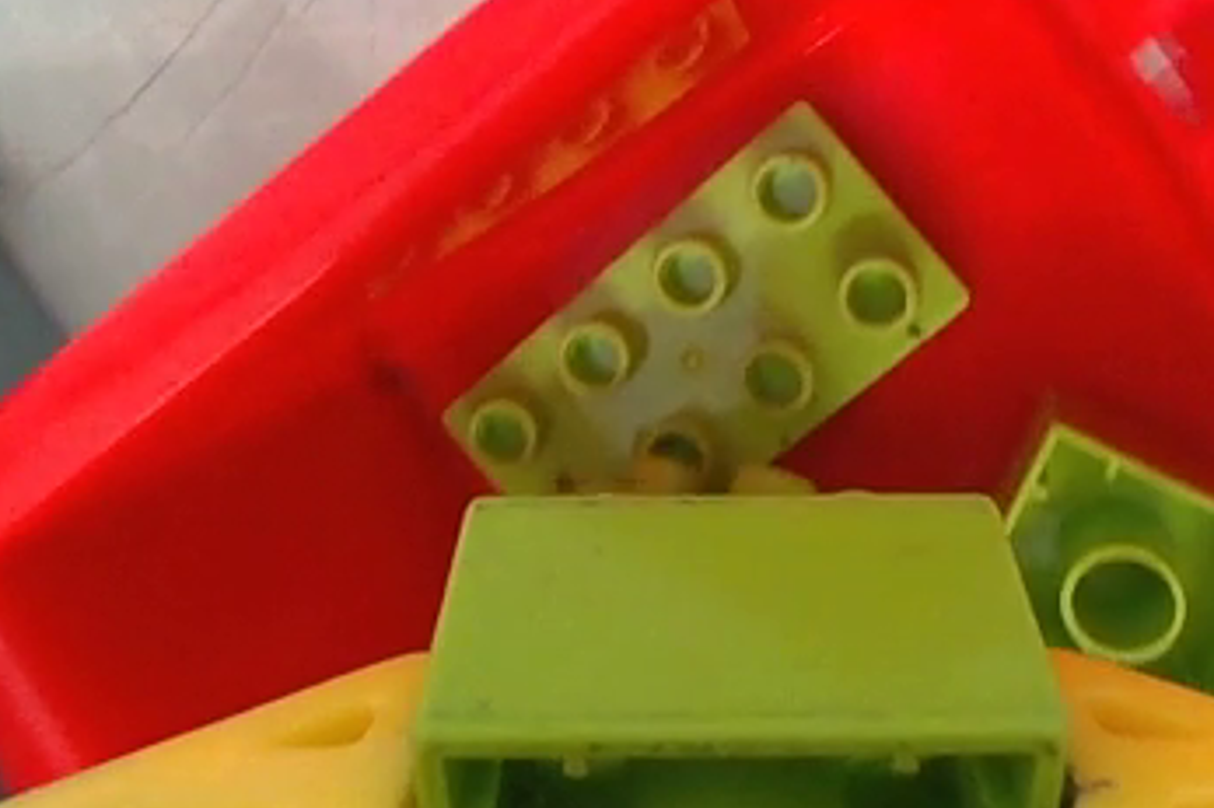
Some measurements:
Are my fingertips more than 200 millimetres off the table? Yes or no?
no
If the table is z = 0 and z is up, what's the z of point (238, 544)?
49 millimetres
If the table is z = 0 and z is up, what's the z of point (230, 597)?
54 millimetres
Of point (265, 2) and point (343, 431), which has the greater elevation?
point (343, 431)
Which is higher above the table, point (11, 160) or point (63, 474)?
point (63, 474)
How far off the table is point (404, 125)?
77 millimetres
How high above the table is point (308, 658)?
49 millimetres
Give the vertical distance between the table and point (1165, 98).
77 millimetres
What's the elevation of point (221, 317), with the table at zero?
77 millimetres
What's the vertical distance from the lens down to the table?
174 millimetres
